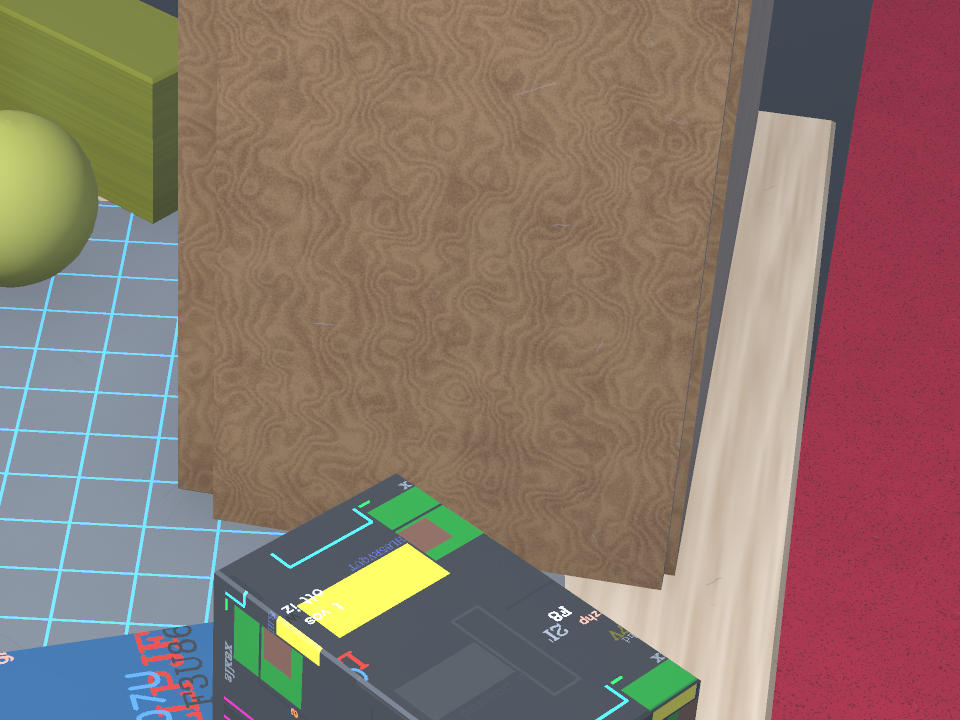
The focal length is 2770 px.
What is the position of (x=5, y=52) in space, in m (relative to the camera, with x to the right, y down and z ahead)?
(-0.185, -0.120, 1.083)

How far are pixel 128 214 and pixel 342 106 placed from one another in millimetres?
267

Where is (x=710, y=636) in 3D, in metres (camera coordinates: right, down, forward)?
(0.074, 0.089, 0.895)

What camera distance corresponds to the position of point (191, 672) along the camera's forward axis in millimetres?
851

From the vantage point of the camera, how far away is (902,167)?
9.829 feet

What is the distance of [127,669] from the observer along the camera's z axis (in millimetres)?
850

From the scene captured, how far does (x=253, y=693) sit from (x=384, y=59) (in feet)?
0.753

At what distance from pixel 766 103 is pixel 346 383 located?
1.472ft

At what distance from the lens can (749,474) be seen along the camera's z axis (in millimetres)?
967

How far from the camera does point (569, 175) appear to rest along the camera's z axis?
2.717 feet

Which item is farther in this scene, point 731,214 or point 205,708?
point 731,214

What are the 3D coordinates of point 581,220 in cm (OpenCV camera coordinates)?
(3.1, -4.2, 83.6)

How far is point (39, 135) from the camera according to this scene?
1.001 m

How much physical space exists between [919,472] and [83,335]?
164.0cm

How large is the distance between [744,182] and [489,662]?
1.609 ft

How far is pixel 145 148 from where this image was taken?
3.455 feet

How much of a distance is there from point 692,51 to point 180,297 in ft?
0.639

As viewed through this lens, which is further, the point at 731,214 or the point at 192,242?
the point at 731,214

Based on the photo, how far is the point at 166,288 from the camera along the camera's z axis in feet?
3.402

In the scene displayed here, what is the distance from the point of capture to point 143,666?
852 millimetres
